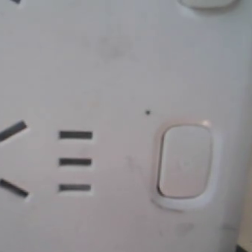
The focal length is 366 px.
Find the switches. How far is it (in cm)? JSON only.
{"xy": [186, 164], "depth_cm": 7.7}
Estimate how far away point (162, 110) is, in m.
0.073
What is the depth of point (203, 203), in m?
0.080
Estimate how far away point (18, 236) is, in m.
0.082
